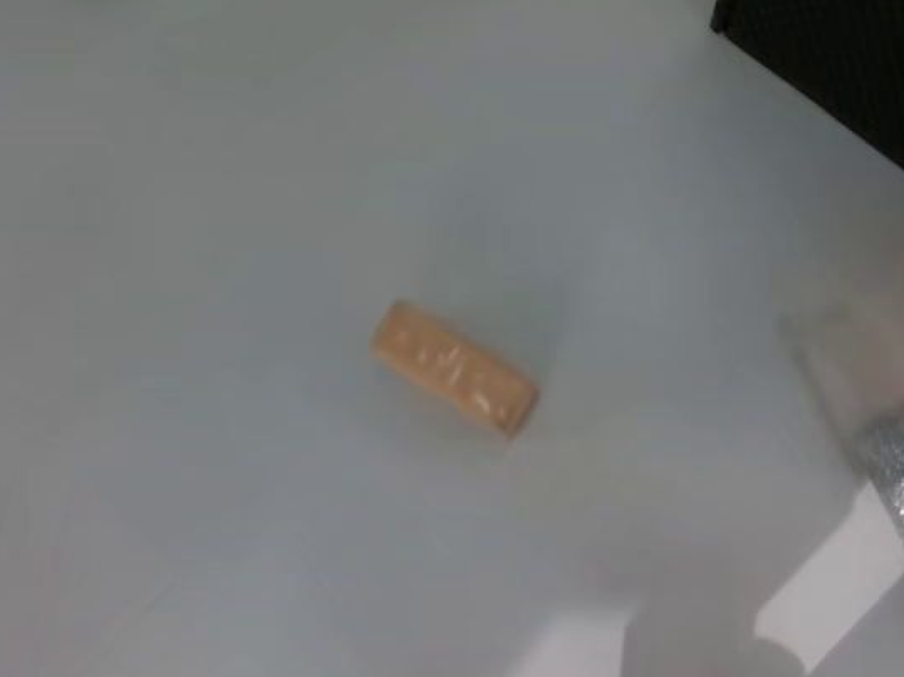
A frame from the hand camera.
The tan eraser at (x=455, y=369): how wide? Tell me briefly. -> 0.5 inches
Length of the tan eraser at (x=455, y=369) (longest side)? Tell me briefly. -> around 1.3 inches
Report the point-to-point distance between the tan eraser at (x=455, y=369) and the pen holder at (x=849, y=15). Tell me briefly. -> Straight line: 3.6 inches.
